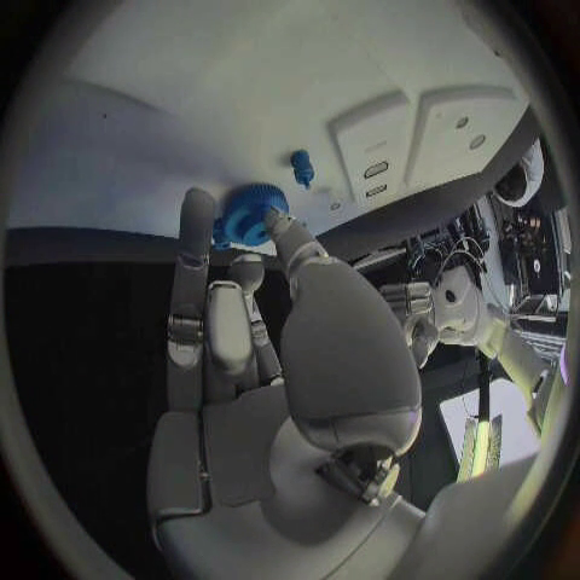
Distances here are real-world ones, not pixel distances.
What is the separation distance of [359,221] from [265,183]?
18.8cm

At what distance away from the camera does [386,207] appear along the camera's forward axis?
20.6 centimetres

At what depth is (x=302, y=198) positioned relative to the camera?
5.98 inches

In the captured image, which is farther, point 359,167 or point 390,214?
point 390,214

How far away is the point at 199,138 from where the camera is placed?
6.5 centimetres

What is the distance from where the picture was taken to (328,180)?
13.1cm

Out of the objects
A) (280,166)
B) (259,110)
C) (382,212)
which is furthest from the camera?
(382,212)

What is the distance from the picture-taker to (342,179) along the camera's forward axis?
0.13 m

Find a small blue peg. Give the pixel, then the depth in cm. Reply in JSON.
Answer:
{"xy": [301, 167], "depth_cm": 9.5}

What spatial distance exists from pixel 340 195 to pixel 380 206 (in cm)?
8.6

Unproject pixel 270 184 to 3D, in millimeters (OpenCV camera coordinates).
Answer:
(-12, -67, 120)

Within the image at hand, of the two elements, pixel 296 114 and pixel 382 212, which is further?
pixel 382 212

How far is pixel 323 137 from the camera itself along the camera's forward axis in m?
0.09

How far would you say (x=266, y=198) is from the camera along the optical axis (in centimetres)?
11.8

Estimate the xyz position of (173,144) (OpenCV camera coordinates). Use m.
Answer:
(-0.059, -0.061, 0.061)

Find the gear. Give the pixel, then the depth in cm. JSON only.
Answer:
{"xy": [248, 216], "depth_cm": 12.5}

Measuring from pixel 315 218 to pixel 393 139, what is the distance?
125mm

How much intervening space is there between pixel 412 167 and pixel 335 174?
0.08 m

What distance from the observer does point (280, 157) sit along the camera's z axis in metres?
0.10
